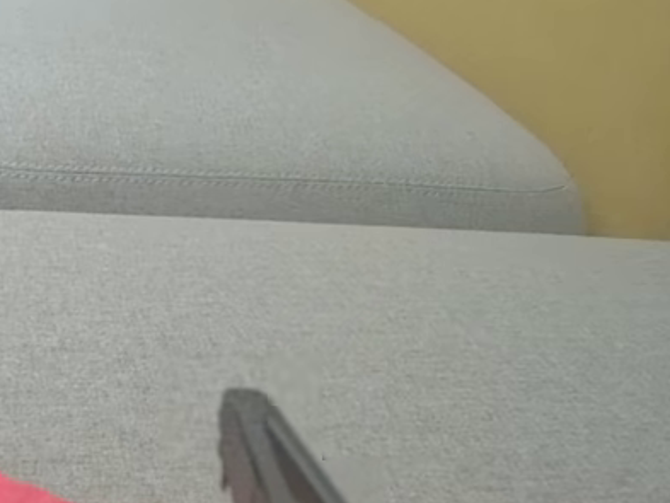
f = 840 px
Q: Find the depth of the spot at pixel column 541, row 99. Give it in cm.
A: 88.5 centimetres.
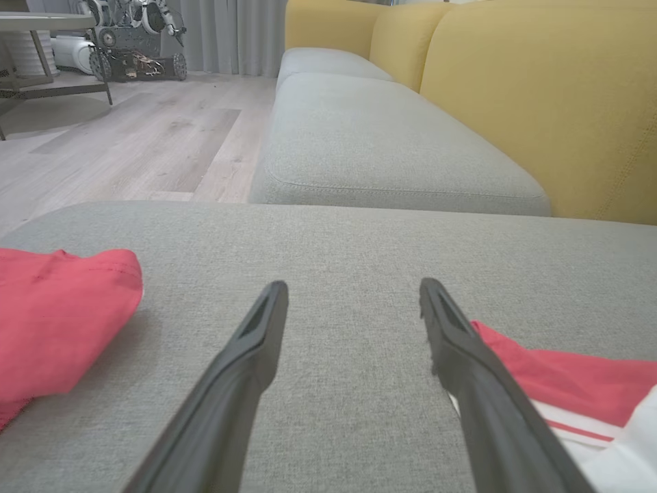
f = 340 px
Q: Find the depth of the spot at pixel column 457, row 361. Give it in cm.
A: 7.7 centimetres.
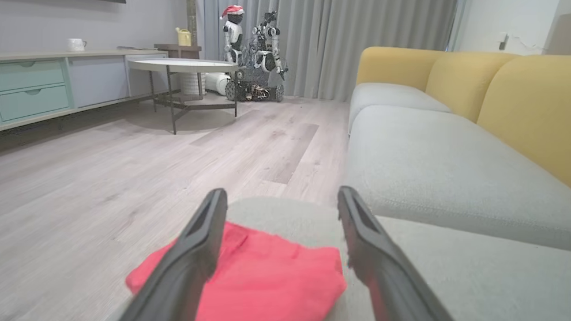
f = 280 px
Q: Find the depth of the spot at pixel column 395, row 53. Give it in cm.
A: 267.5 centimetres.
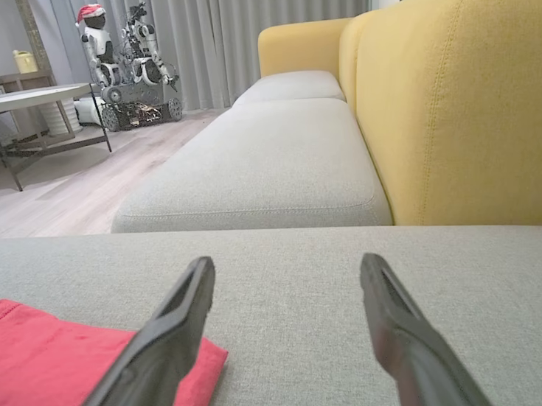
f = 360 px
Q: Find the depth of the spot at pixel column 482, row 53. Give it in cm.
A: 48.6 centimetres.
